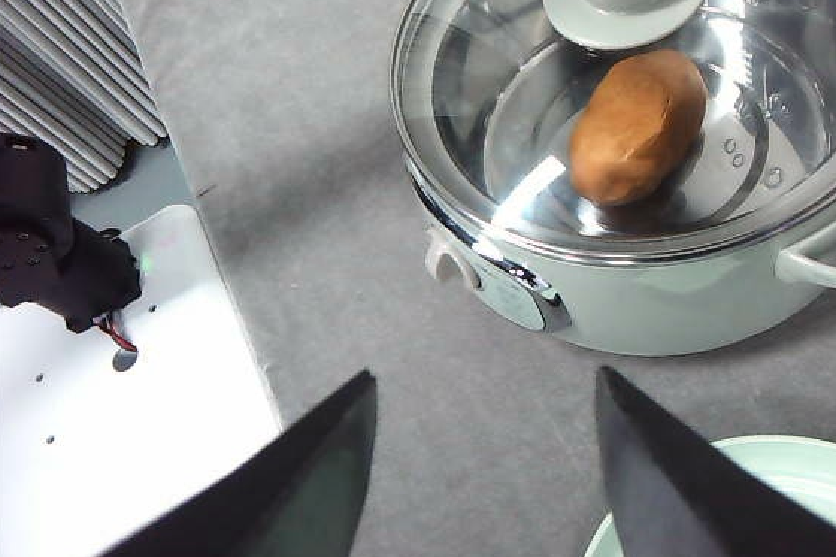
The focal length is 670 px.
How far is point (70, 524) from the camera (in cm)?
42.3
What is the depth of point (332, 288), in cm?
45.8
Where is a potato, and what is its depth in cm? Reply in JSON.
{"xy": [638, 127], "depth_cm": 33.4}
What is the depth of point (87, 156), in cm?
162.8
